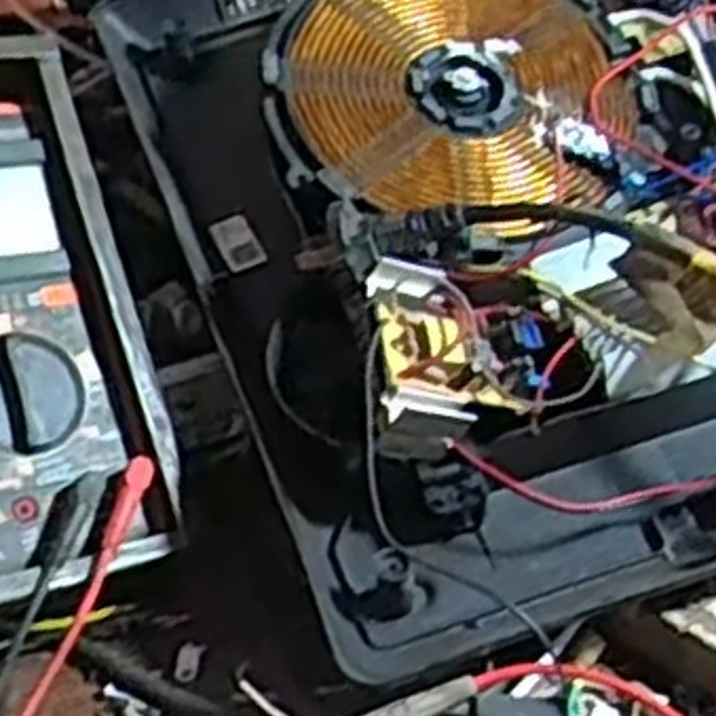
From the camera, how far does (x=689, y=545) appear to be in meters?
0.47

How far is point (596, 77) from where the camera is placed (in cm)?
58.2

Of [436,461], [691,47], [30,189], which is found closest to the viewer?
[436,461]

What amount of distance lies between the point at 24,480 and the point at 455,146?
0.21 m

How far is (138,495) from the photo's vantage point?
482 mm

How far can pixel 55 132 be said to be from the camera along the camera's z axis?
1.702ft

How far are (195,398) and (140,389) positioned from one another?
3.37 inches

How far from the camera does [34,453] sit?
48.6 centimetres

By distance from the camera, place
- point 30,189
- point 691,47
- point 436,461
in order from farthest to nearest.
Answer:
point 691,47, point 30,189, point 436,461

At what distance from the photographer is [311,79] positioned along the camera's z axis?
555 millimetres

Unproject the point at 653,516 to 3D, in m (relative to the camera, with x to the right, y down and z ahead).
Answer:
(0.106, 0.057, 0.479)

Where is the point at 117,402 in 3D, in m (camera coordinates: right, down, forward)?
(-0.089, 0.016, 0.506)

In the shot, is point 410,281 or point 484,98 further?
point 484,98

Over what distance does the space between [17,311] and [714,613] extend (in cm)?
27.2

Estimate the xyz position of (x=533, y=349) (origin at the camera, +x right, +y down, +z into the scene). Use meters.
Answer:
(0.062, -0.003, 0.475)

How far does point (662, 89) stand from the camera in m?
0.58

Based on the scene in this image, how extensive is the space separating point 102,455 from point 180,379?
0.303 ft

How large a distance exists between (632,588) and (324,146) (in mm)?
213

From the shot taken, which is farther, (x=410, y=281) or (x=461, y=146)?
(x=461, y=146)

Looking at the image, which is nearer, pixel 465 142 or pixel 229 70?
pixel 465 142

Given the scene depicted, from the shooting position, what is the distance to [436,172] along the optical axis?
54.1 cm

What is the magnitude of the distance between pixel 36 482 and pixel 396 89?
0.21 meters

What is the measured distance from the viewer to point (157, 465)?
1.619 ft
